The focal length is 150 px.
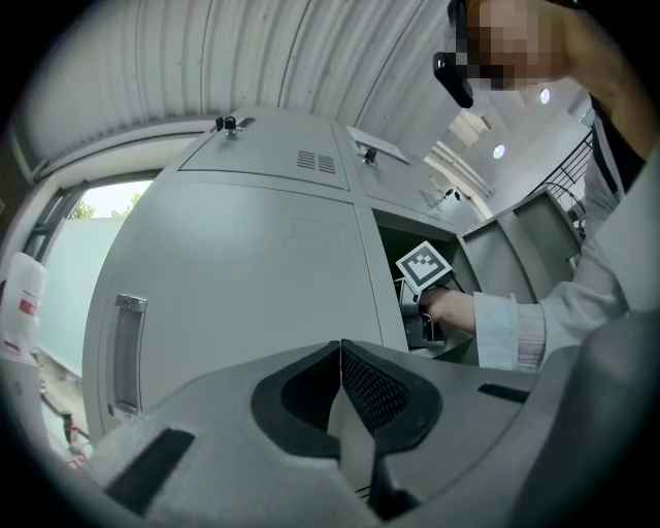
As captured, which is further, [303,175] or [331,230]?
[303,175]

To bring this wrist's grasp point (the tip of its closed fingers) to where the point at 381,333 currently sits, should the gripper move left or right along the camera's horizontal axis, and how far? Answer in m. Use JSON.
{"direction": "right", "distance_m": 0.036}

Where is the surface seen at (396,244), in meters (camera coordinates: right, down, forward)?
(0.128, -0.039, 0.302)

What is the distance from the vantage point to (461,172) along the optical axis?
361.0 centimetres

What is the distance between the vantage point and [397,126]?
1207mm

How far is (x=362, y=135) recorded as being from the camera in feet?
1.396

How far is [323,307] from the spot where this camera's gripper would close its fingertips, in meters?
0.030

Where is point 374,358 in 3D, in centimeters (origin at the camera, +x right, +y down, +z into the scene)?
(2.3, 5.4, 7.9)

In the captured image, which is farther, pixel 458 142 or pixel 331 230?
pixel 458 142

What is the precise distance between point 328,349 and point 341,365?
0.77 inches

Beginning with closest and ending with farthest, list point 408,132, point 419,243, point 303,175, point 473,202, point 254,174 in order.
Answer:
point 254,174 → point 303,175 → point 419,243 → point 408,132 → point 473,202

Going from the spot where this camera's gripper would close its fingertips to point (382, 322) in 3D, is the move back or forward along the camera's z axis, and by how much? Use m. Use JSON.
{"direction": "forward", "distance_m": 0.030}

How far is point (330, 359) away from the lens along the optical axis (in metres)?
0.091

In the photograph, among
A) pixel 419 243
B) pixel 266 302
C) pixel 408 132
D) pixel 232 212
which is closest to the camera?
pixel 266 302

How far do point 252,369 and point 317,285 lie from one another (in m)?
0.084

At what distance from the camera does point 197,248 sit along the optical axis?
113 mm

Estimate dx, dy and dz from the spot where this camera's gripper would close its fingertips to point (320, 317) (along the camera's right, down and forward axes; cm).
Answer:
(-1.9, -1.0, 1.4)

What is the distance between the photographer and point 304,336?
112 millimetres

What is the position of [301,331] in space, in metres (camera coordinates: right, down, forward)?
(-0.025, 0.052, 0.114)

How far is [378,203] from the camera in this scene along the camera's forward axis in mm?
236

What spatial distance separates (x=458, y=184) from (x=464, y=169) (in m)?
0.501

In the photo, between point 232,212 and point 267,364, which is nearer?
point 267,364

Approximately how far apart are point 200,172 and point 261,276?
0.587 feet

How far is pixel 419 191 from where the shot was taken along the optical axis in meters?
0.337

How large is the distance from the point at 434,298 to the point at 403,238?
126 millimetres

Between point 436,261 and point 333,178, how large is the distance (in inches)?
7.97

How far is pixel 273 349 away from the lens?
0.101 meters
